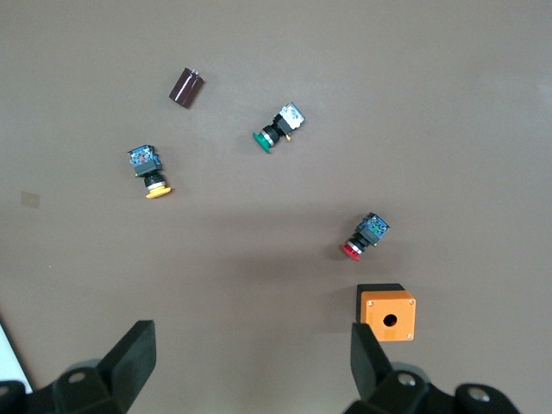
What distance is the point at (365, 207) from the camera at?
A. 22.3 cm B. 55.2 cm C. 14.1 cm D. 35.1 cm
B
Which is more close to camera, the point at (116, 68) or the point at (110, 396)?
A. the point at (110, 396) B. the point at (116, 68)
A
For this image, determine the depth of the point at (390, 77).
A. 51.5 cm B. 13.9 cm C. 26.8 cm
A
Report the depth value at the point at (254, 276).
A. 243.1 cm B. 117.8 cm C. 57.1 cm
C
Quick one: depth of the point at (155, 371)?
A. 32.5 cm B. 60.2 cm C. 206.3 cm D. 111.4 cm
B
Camera distance of the point at (322, 43)?
A. 50.6 cm B. 98.1 cm
A
